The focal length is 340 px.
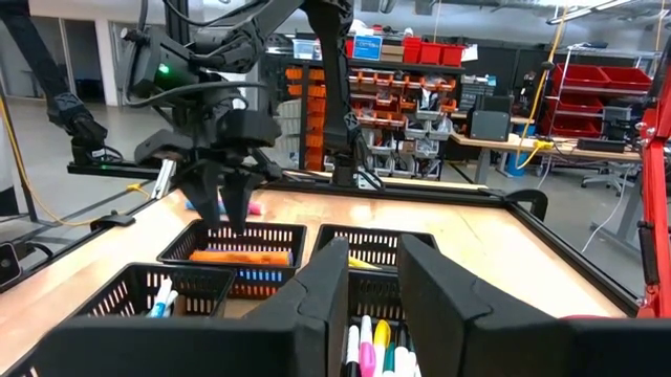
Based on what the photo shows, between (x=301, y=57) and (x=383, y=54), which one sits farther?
(x=301, y=57)

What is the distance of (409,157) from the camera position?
7.476 feet

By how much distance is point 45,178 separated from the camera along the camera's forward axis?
2758mm

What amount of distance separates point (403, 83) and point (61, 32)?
4107mm

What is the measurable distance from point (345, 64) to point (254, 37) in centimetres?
24.6

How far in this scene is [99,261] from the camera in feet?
1.443

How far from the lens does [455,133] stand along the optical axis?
2.154m

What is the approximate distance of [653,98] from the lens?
37.7 cm

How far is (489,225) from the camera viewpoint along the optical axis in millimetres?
645

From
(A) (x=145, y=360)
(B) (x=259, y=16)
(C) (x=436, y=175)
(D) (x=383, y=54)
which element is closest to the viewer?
(A) (x=145, y=360)

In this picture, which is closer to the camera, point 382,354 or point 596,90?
point 382,354

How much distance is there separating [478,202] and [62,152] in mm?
4190

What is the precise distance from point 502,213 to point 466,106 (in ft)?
5.670

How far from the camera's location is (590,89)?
2.918 metres

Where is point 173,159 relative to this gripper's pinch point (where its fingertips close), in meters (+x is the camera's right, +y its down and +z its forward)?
(-0.183, -0.050, 0.248)

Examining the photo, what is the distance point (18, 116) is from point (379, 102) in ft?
16.568

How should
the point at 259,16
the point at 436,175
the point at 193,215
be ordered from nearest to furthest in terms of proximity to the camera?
the point at 259,16
the point at 193,215
the point at 436,175

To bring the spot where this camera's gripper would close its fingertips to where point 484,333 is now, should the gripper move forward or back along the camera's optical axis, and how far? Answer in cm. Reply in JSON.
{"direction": "back", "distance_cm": 5.5}

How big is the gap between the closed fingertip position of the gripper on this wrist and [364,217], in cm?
54.0

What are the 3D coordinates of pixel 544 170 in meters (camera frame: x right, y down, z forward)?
(2.183, -0.209, 3.560)

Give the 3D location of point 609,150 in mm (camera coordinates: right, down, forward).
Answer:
(1815, -265, 2245)

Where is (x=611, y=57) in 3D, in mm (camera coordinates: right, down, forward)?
(2857, -1384, 3507)

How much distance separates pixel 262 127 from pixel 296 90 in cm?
223.1

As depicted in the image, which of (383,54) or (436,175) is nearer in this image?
(383,54)

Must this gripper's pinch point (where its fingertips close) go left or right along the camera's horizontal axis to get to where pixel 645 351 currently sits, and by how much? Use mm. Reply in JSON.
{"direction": "right", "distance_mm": 22}

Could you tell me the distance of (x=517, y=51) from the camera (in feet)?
12.038

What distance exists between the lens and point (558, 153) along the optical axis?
2078 mm
